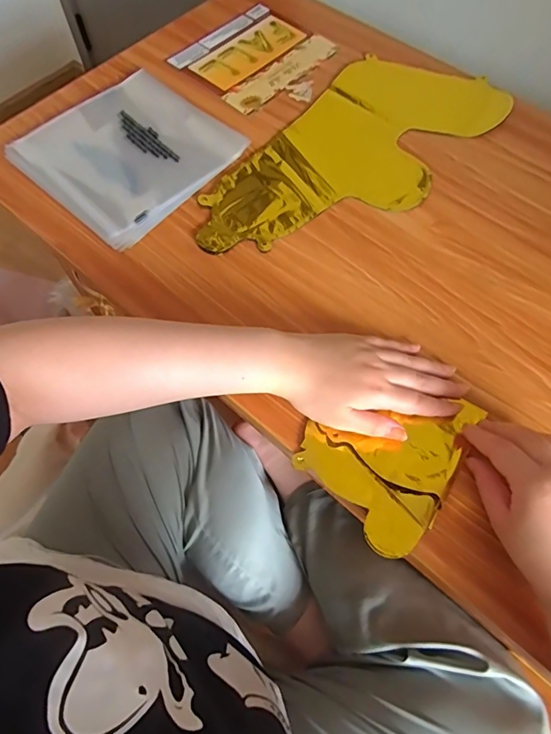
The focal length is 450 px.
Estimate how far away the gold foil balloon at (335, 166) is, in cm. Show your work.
Endpoints: (196, 239), (511, 97)
Physical span ~ 41.1 cm
Span in the image = sqrt((511 - 196)**2 + (239 - 97)**2) = 346 px
Depth = focal length * physical span / span in the image = 450 * 41.1 / 346 = 53.5 cm
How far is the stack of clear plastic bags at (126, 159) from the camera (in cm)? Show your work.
Endpoints: (5, 152), (248, 141)
Physical span ~ 29.3 cm
Span in the image = sqrt((248 - 5)**2 + (152 - 141)**2) = 243 px
Depth = focal length * physical span / span in the image = 450 * 29.3 / 243 = 54.3 cm
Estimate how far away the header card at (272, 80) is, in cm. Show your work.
Endpoints: (237, 110), (335, 44)
Physical span ~ 16.1 cm
Span in the image = sqrt((335 - 237)**2 + (110 - 44)**2) = 118 px
Depth = focal length * physical span / span in the image = 450 * 16.1 / 118 = 61.4 cm
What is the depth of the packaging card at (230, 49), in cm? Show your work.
Endpoints: (168, 62), (306, 35)
Physical span ~ 19.8 cm
Span in the image = sqrt((306 - 168)**2 + (62 - 35)**2) = 141 px
Depth = focal length * physical span / span in the image = 450 * 19.8 / 141 = 63.2 cm
